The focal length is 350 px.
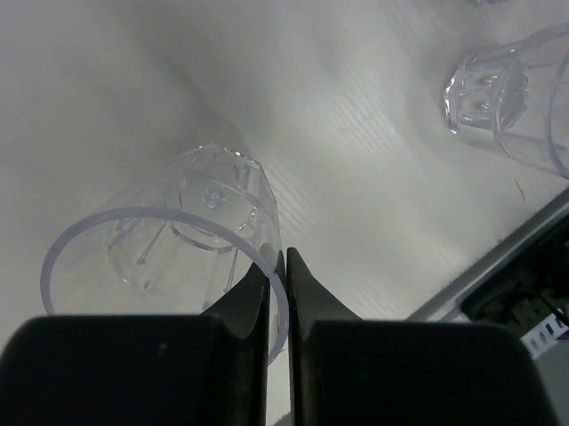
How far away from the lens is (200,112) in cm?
20.9

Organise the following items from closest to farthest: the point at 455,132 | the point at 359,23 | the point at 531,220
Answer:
1. the point at 359,23
2. the point at 455,132
3. the point at 531,220

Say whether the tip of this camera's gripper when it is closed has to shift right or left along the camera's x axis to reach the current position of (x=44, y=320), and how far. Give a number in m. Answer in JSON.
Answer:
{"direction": "left", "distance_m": 0.021}

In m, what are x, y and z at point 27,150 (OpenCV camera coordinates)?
(-0.148, -0.037, 0.197)

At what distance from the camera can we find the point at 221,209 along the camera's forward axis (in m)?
0.217

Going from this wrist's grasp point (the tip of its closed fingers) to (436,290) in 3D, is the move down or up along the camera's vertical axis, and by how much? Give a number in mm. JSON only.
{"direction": "down", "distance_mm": 45}

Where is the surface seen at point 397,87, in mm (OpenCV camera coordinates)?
(74, -84, 229)

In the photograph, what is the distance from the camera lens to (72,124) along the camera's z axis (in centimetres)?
19.8

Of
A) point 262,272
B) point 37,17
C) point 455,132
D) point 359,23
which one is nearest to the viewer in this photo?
point 262,272

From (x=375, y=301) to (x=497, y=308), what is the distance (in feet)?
0.372

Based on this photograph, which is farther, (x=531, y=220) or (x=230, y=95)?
(x=531, y=220)

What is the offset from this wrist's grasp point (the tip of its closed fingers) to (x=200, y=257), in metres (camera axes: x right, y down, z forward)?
(-0.050, 0.009, 0.070)

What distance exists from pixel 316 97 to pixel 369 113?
0.038m

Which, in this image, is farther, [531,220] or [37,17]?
[531,220]

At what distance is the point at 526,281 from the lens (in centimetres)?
29.6

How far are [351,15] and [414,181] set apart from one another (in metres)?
0.119

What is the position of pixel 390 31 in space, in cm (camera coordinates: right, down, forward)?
(6.6, -11.5, 21.6)

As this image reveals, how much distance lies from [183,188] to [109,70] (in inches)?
3.01

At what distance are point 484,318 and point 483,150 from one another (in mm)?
146

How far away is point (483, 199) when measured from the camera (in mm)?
270

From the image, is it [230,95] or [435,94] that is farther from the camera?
[435,94]

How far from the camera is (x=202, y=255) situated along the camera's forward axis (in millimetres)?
220

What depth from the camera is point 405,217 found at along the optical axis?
0.261 metres

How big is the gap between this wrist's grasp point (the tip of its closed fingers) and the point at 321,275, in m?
0.120

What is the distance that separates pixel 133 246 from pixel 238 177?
7.4cm

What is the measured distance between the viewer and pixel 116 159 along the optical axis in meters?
0.208

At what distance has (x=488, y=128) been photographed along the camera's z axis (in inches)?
9.83
